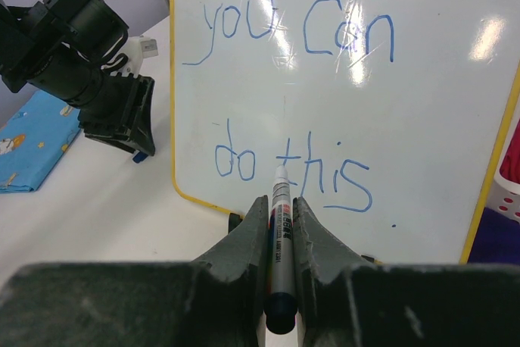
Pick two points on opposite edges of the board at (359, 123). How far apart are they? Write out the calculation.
Physical span: about 34.8 cm
Opposite edges: (172, 123), (509, 123)
Apparent span = 509 - 172 = 337 px
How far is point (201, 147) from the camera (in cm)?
39.3
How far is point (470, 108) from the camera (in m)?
0.26
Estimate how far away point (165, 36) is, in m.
0.78
